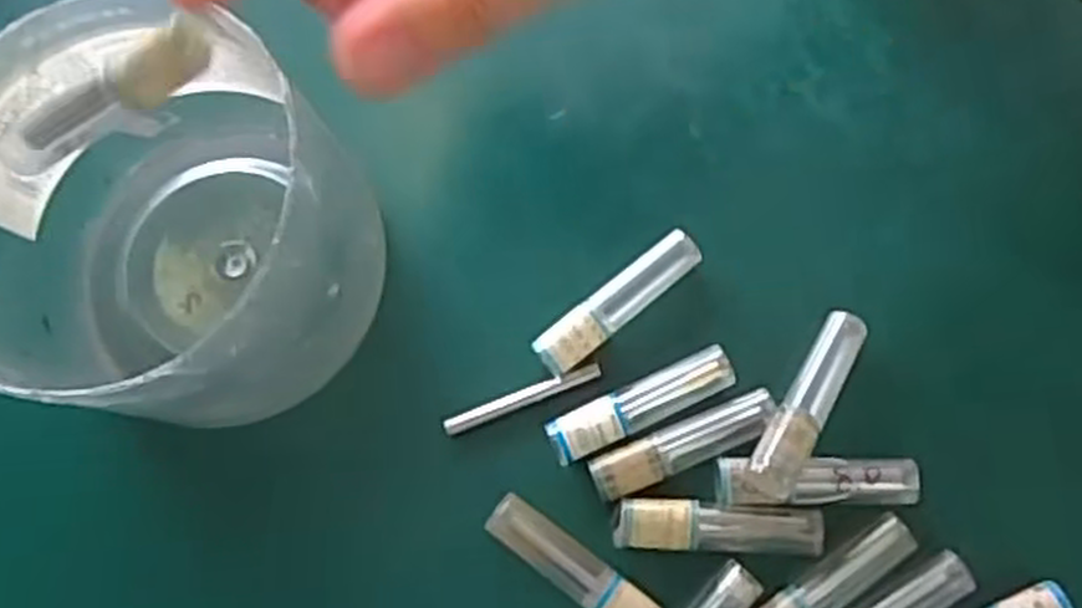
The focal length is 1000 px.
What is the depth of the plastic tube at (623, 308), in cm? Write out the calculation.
Endpoints: (542, 364), (694, 240)
Real size ≈ 6.0 cm
Apparent size = √((694 - 542)² + (364 - 240)²) = 196 px
Distance = focal length · real size / apparent size = 1000 · 6.0 / 196 = 30.6 cm
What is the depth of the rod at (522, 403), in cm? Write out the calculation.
Endpoints: (444, 431), (600, 368)
Real size ≈ 5.1 cm
Apparent size = √((600 - 444)² + (431 - 368)²) = 168 px
Distance = focal length · real size / apparent size = 1000 · 5.1 / 168 = 30.4 cm
